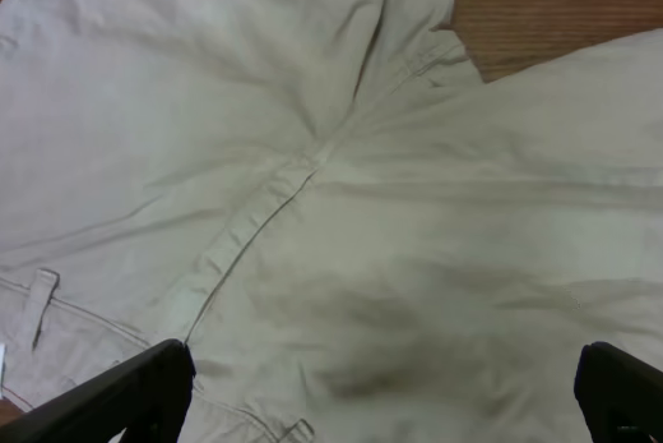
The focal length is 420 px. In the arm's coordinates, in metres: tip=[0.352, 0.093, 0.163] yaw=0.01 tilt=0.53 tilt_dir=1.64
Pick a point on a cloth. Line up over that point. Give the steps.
Cloth: pixel (324, 208)
Going straight down, the gripper lands at: (393, 292)
Error right in the image: about -0.046 m
Error up in the image: about 0.053 m
Image right, in the arm's axes = (cos(yaw), sin(yaw)) = (cos(0.01), sin(0.01)) = (1.000, 0.010)
Image up, in the arm's axes = (-sin(yaw), cos(yaw)) = (-0.010, 1.000)
Move = error right * image right + error up * image up = -0.046 * (1.000, 0.010) + 0.053 * (-0.010, 1.000) = (-0.047, 0.053) m
Goal = tip + move = (0.352, 0.093) + (-0.047, 0.053) = (0.305, 0.146) m
Length of the move = sqrt((-0.047)^2 + 0.053^2) = 0.071 m
Already lined up (within 0.02 m)? 0.071 >= 0.02, so no
